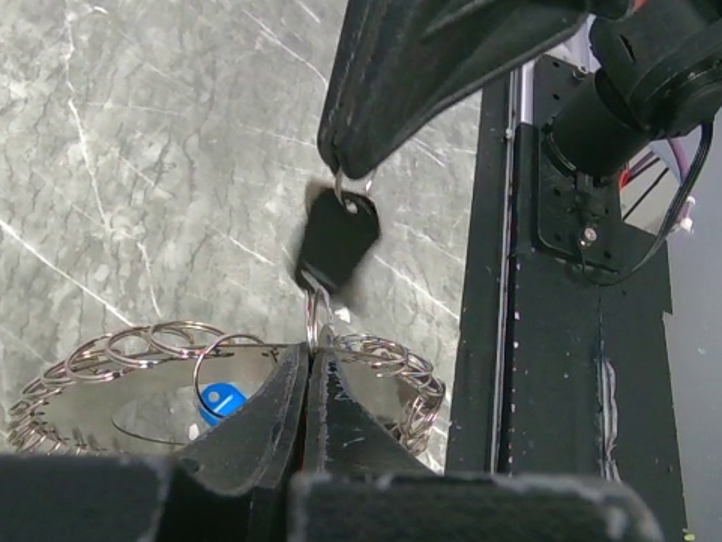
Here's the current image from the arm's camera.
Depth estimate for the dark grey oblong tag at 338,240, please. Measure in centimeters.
15 cm
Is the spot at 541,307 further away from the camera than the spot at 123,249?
yes
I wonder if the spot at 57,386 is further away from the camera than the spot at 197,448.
yes
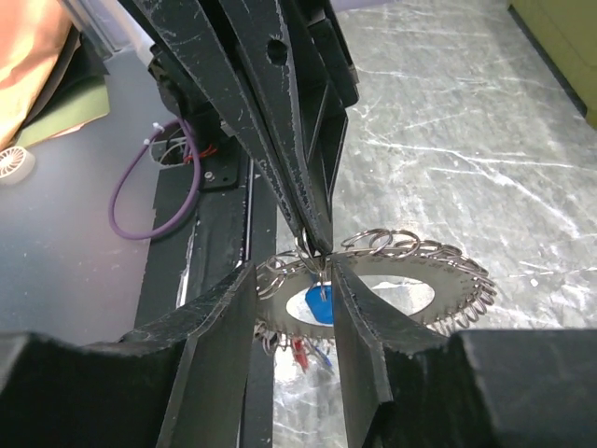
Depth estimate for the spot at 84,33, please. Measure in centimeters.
65 cm
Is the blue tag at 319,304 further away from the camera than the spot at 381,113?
no
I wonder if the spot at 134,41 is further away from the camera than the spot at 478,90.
no
